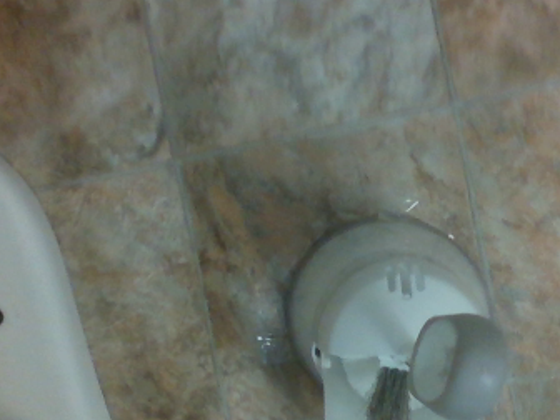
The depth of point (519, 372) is 0.691m.
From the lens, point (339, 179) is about 0.701m away.
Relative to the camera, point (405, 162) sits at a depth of 0.698m.
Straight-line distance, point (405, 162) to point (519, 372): 0.165m.
